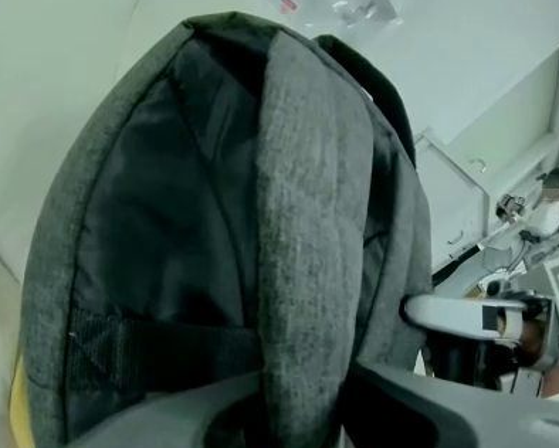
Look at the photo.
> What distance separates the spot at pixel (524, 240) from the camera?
It's about 803 mm away.
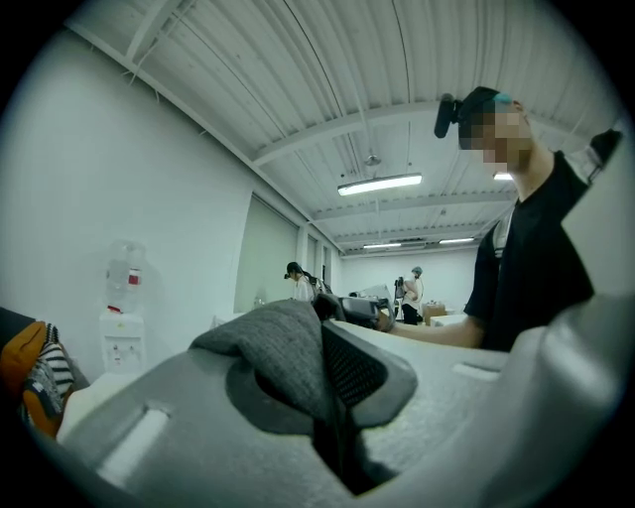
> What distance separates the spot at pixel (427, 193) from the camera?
It's about 2493 mm away.
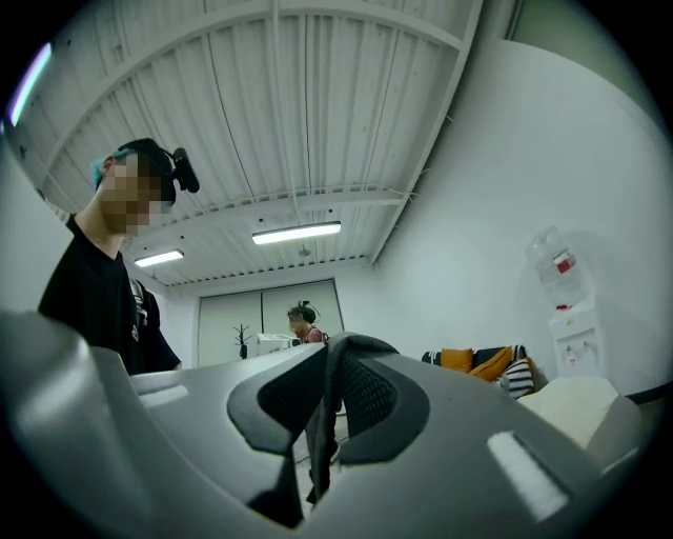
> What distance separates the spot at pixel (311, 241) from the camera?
It's about 2857 mm away.
